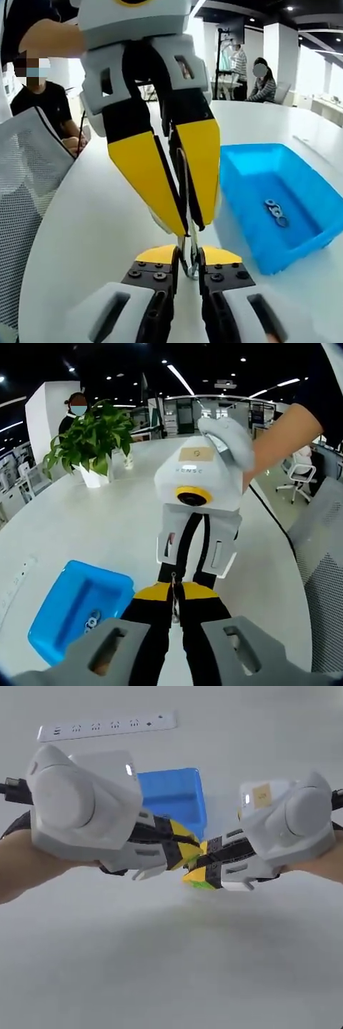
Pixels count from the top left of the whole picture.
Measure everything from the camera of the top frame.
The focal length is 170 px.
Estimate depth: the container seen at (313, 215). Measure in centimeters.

Estimated at 14.8 centimeters.

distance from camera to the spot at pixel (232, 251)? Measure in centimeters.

Close to 14.1 centimeters.

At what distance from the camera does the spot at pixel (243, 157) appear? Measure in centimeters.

Looks like 21.8 centimeters.

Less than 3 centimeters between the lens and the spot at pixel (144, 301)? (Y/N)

N

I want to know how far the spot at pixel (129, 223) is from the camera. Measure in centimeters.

Roughly 18.1 centimeters from the viewpoint.

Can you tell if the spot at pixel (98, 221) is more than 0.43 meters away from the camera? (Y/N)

N

